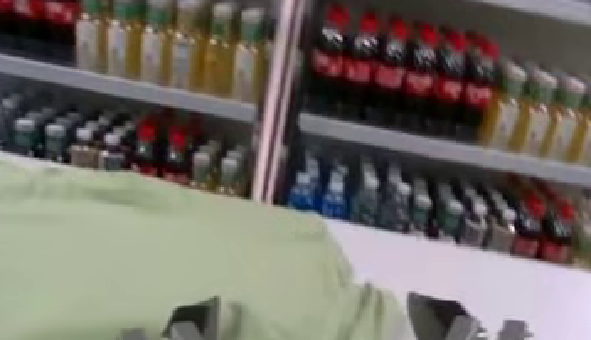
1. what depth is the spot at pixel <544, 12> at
approx. 125.5 cm
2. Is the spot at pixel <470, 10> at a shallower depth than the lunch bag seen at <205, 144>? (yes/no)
This photo doesn't show any lunch bag.
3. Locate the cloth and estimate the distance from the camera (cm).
<2, 298>, 32.7 cm
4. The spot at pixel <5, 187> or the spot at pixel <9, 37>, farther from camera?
the spot at pixel <9, 37>
